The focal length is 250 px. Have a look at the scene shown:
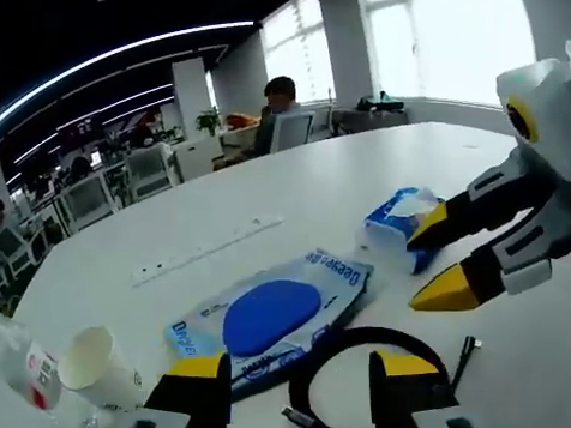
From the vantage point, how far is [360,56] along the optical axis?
2.470 meters

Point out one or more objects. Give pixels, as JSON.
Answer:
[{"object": "white paper cup", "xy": [88, 359]}]

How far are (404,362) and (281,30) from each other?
4888 millimetres

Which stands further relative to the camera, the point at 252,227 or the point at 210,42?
the point at 210,42

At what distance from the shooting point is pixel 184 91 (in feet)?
16.404

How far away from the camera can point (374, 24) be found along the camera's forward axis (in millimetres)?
2140

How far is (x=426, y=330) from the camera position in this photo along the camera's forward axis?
199 mm

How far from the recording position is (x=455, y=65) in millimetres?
1533

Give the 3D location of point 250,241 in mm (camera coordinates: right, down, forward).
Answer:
(-60, 46, 425)

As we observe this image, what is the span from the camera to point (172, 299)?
31.8 centimetres

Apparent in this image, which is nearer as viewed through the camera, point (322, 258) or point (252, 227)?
point (322, 258)

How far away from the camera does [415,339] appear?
0.617 ft

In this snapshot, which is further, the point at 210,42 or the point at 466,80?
the point at 210,42

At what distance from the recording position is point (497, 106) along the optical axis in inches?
51.86

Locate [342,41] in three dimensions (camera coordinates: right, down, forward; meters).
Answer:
(0.650, -2.192, 2.598)

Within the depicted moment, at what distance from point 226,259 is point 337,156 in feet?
2.024

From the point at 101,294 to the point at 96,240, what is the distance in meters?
0.360

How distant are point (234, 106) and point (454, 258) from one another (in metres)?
6.047
